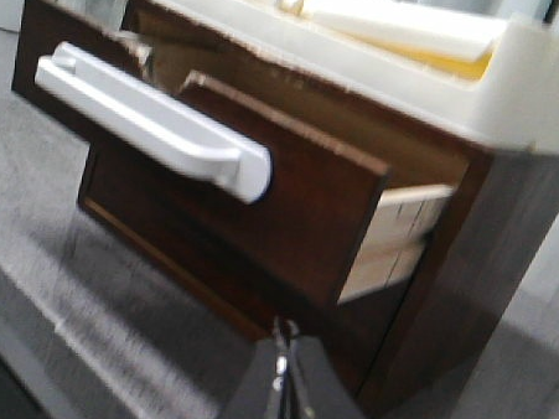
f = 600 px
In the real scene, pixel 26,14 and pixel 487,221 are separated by 36 cm, point to point.
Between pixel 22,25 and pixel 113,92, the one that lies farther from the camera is pixel 22,25.
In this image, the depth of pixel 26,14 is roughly 45 cm.
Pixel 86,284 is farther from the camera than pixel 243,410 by 39 cm.
